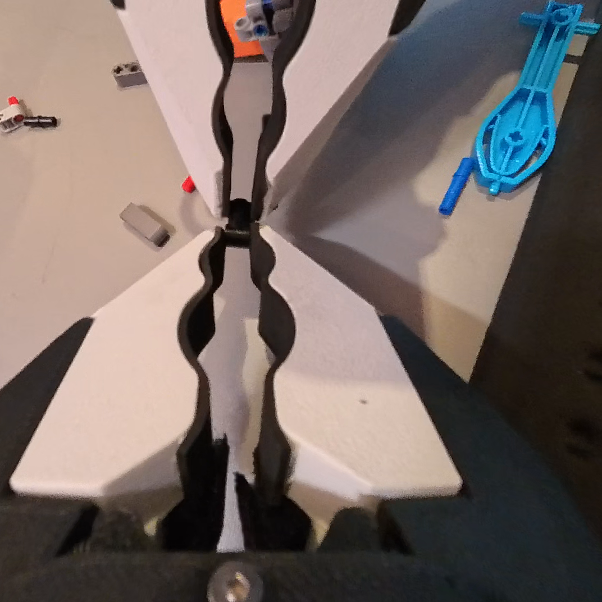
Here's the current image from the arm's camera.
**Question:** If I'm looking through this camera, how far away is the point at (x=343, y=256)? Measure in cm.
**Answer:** It's about 18.0 cm away.

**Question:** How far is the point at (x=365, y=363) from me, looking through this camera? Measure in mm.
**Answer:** 86 mm from the camera.

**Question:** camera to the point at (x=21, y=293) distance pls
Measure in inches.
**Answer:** It's about 7.2 in away.

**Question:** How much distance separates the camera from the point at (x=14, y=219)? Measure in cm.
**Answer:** Looks like 19.4 cm.

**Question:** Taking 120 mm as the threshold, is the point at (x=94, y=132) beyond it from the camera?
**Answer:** Yes.

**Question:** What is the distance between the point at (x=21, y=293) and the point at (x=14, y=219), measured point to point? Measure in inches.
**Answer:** Roughly 1.5 in in a straight line.

